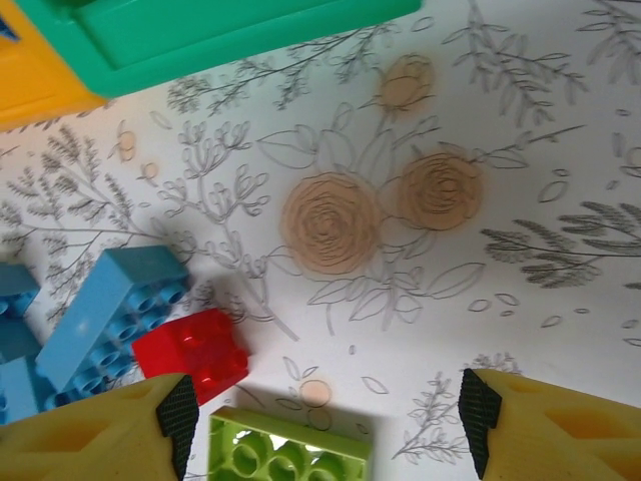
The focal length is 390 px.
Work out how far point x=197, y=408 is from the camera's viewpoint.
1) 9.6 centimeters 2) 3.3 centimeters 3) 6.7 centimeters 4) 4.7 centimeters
1

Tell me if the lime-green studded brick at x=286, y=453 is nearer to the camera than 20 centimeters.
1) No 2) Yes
2

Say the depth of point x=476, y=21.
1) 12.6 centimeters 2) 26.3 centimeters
1

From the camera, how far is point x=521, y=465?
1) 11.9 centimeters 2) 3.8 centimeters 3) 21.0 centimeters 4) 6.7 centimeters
4

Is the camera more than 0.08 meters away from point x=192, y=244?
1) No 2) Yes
2

